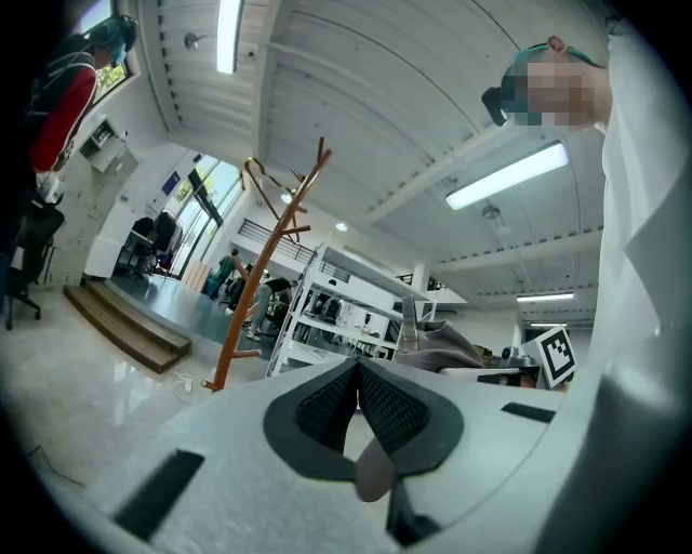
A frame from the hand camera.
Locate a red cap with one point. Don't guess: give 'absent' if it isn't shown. absent
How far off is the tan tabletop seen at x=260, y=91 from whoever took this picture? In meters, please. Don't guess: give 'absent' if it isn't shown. absent
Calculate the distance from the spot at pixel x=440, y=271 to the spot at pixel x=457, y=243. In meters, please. 0.99
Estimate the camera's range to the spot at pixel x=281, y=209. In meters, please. 6.56
